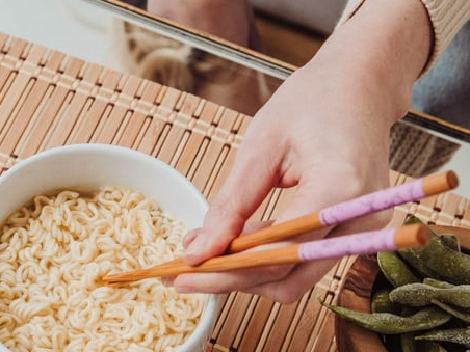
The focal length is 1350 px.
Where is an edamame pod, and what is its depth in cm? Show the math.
Position in the image: (393, 320)
Endpoints: (322, 303), (448, 321)
Size in pixels = sqrt((448 - 322)^2 + (321 - 303)^2) = 127 px
Physical size ≈ 6.8 cm
Distance = focal length * physical size / size in pixels = 1350 * 6.8 / 127 = 72.3 cm
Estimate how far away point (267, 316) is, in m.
0.806
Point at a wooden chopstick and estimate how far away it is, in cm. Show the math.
Position in the image: (303, 226)
Endpoints: (106, 282), (455, 186)
Size in pixels = sqrt((455 - 106)^2 + (282 - 186)^2) = 362 px
Physical size ≈ 17.6 cm
Distance = focal length * physical size / size in pixels = 1350 * 17.6 / 362 = 65.6 cm
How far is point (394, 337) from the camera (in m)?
0.742
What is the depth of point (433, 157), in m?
0.885
